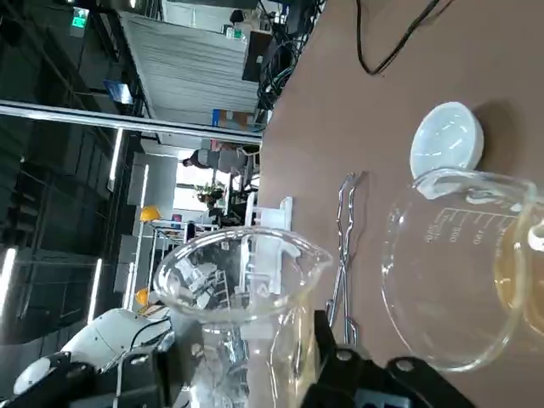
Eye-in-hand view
the spot at (527, 77) or the spot at (189, 308) farther away = spot at (527, 77)
depth to the spot at (313, 157) (cm) = 63.5
greater camera distance (the spot at (340, 292), the spot at (503, 175)) = spot at (340, 292)
the spot at (205, 363) depth from viewpoint (cm) = 11.4
the spot at (518, 375) camera range (cm) = 19.4
real distance the spot at (527, 77) to the spot at (503, 175) (cm) = 6.2
